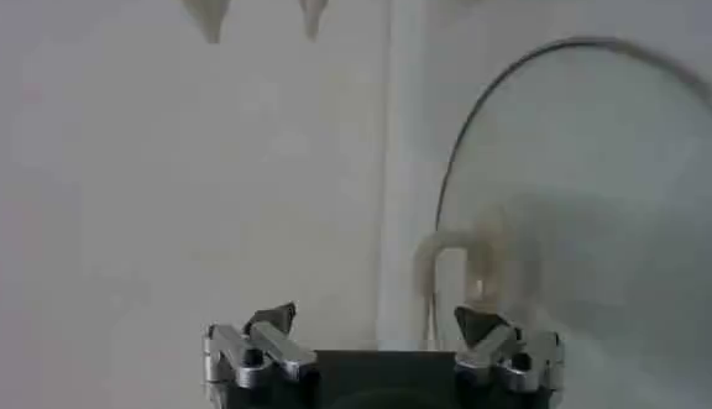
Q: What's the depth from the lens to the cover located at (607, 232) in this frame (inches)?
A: 7.3 in
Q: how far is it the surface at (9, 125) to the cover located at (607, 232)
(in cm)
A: 69.0 cm
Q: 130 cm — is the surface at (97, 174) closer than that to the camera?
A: yes
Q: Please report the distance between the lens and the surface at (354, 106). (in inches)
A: 23.6 in
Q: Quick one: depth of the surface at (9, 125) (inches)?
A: 21.4 in
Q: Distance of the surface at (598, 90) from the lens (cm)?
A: 19.0 cm
